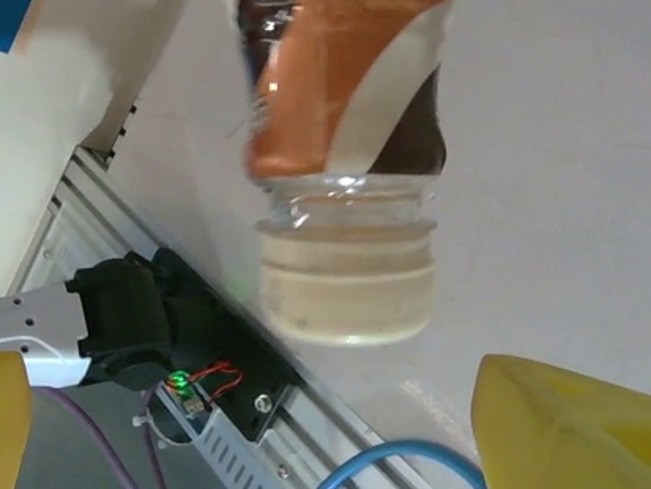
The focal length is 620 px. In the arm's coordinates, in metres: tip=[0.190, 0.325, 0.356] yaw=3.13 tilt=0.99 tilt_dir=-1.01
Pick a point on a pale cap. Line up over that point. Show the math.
Pale cap: pixel (349, 287)
Spot straight below the gripper: (643, 367)
Error right in the image ≈ 0.008 m (measured parallel to the ground, though from here the point appears left of the landing spot)
Error up in the image ≈ 0.015 m
Image right, in the arm's axes = (cos(yaw), sin(yaw)) = (cos(3.13), sin(3.13)) = (-1.000, 0.012)
Image up, in the arm's axes = (-sin(yaw), cos(yaw)) = (-0.012, -1.000)
Move = error right × image right + error up × image up = 0.008 × (-1.000, 0.012) + 0.015 × (-0.012, -1.000) = (-0.008, -0.015) m
Target = tip + move = (0.190, 0.325) + (-0.008, -0.015) = (0.182, 0.310) m
Length of the move = √((-0.008)² + (-0.015)²) = 0.017 m
Lined up already (within 0.02 m)? 0.017 < 0.02, so yes
